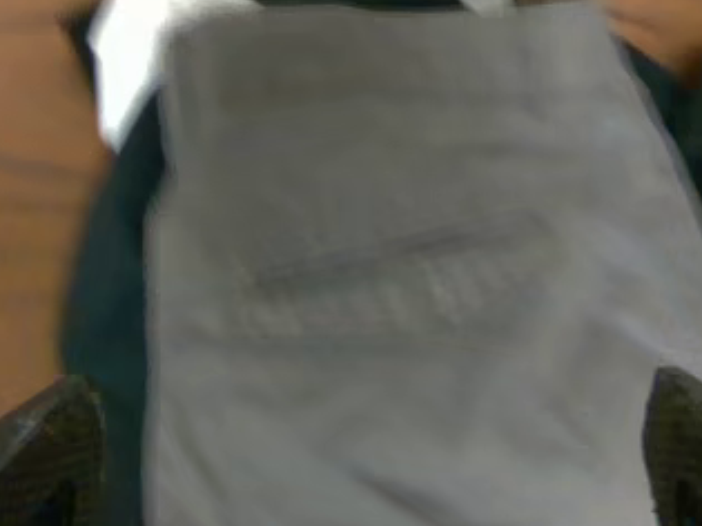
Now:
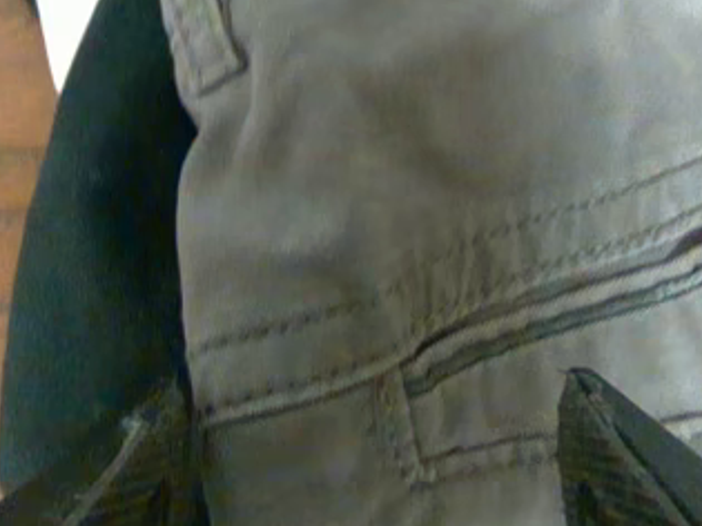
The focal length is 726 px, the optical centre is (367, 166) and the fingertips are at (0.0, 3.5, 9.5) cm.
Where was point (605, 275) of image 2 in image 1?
[360, 262]
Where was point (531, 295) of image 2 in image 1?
[319, 268]
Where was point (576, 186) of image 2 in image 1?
[351, 219]
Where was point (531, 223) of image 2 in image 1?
[324, 236]
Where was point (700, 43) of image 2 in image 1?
[444, 154]
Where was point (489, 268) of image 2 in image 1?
[298, 254]
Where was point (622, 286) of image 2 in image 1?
[369, 268]
